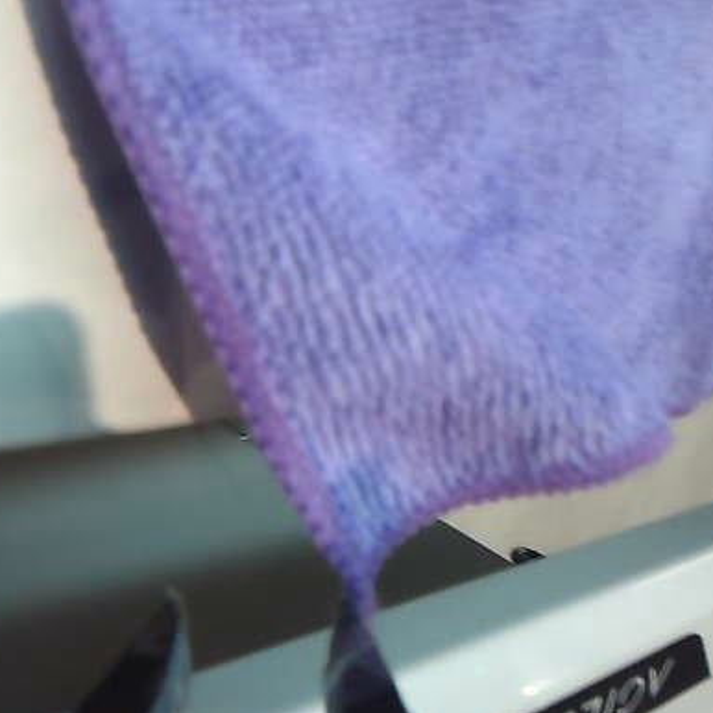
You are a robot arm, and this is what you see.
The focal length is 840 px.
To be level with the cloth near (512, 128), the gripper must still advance 6.3 centimeters.
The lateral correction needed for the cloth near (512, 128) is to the right.
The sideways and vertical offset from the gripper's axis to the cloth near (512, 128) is 3.5 centimeters right and 3.9 centimeters up.
